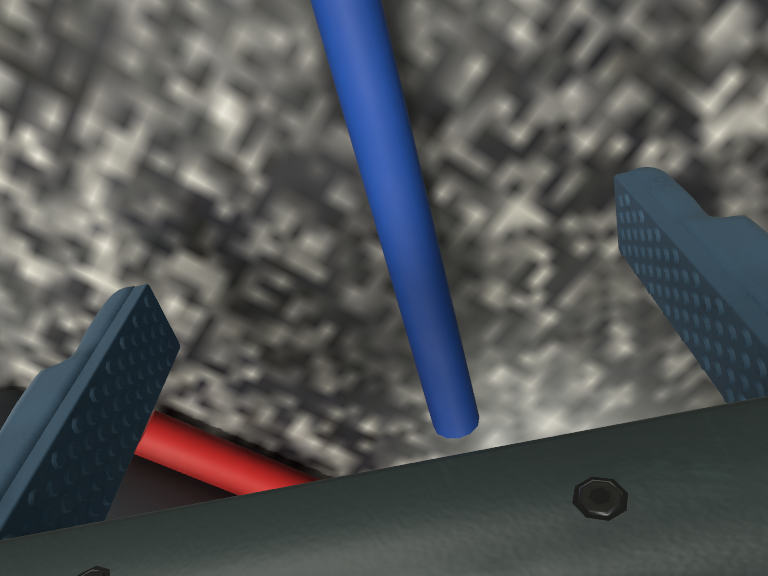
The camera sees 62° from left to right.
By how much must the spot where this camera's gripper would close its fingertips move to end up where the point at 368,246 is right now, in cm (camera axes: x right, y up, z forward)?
(-0.4, 0.7, 3.8)

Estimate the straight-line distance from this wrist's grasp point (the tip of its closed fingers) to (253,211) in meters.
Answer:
0.051

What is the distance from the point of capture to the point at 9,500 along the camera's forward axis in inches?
3.85

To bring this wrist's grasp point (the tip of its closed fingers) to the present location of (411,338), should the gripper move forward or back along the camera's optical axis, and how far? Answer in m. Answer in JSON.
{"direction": "forward", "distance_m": 0.040}

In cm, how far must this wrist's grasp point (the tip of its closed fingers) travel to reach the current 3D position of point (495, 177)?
4.9

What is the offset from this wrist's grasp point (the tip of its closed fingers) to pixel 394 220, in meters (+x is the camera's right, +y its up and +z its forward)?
(0.003, 0.013, 0.016)

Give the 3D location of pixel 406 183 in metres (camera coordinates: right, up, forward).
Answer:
(0.006, 0.027, 0.164)

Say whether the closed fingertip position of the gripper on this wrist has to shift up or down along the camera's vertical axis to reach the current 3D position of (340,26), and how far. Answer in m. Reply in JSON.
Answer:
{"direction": "up", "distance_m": 0.054}

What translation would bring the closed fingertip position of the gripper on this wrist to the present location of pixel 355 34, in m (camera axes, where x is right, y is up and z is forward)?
(-0.006, 0.052, -0.008)

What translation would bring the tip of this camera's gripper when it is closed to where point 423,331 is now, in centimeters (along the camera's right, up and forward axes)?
(1.2, -1.8, 3.5)

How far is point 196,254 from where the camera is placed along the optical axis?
191mm

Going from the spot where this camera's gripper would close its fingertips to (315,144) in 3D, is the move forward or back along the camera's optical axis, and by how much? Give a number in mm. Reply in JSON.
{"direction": "forward", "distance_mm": 21}

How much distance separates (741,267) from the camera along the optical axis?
10.0 cm

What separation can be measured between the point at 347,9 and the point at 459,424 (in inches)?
5.08

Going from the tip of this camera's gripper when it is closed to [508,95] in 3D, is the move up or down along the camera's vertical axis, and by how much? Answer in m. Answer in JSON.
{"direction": "up", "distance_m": 0.046}

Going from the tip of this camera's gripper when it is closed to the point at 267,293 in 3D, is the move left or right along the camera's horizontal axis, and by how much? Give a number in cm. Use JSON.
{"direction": "left", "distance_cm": 3.6}

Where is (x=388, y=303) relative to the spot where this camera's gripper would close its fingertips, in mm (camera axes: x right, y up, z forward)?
(2, -10, 48)

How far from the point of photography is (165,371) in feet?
0.500
